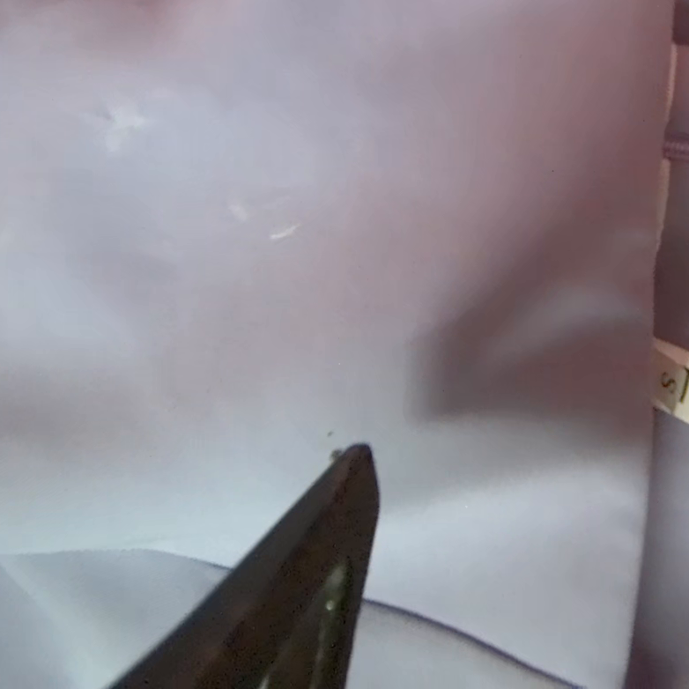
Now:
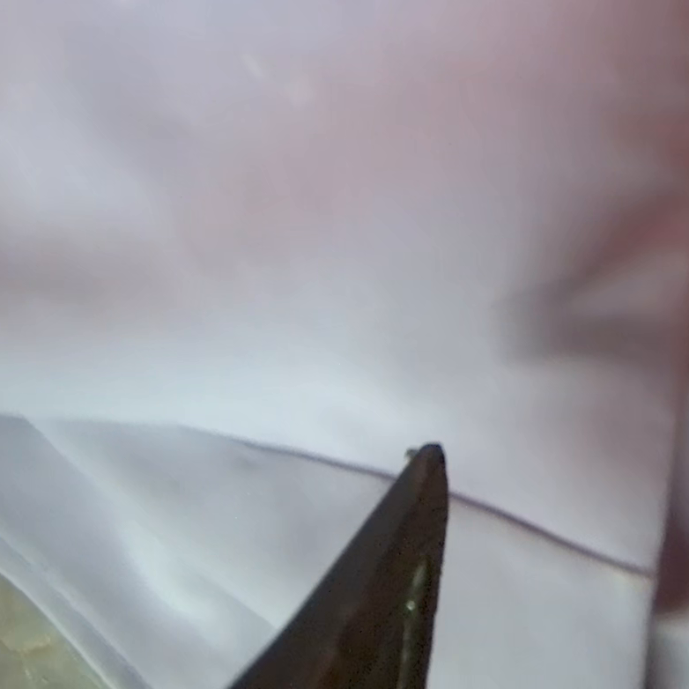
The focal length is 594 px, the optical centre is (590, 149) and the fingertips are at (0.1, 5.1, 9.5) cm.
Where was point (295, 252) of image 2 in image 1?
[264, 389]
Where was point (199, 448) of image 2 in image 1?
[164, 571]
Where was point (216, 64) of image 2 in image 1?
[193, 211]
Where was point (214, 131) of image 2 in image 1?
[188, 274]
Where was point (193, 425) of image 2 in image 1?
[160, 550]
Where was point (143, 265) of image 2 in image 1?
[120, 400]
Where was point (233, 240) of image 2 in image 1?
[207, 374]
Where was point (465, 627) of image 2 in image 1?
out of view
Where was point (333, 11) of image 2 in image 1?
[306, 164]
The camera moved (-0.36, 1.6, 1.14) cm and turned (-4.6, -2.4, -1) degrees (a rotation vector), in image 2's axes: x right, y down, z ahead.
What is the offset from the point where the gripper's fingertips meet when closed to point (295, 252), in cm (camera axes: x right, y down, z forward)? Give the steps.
Match in image 1: (264, 389)
Lens distortion: small, but non-square pixels can throw off triangulation
Estimated depth ≈ 11.0 cm
Right of the camera = (x - centre x) · depth / focal length = (295 - 590) · 11.0 / 594 = -5.5 cm
Down from the camera = (y - centre y) · depth / focal length = (252 - 149) · 11.0 / 594 = 1.9 cm
From the fingertips = (right, down, depth) - fingertips = (-5.5, 1.9, 11.0) - (0.1, 5.1, 9.5) = (-5.6, -3.2, 1.5) cm
Would the fingertips close on that exact spot? no
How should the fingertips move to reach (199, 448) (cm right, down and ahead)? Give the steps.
Match in image 1: (164, 571)
Lens distortion: small, but non-square pixels can throw off triangulation
Estimated depth ≈ 13.6 cm
Right of the camera ≈ -9.0 cm
Down from the camera ≈ 6.4 cm
From the fingertips = (right, down, depth) - fingertips = (-9.0, 6.4, 13.6) - (0.1, 5.1, 9.5) = (-9.1, 1.3, 4.1) cm
Would the fingertips close on that exact spot? no
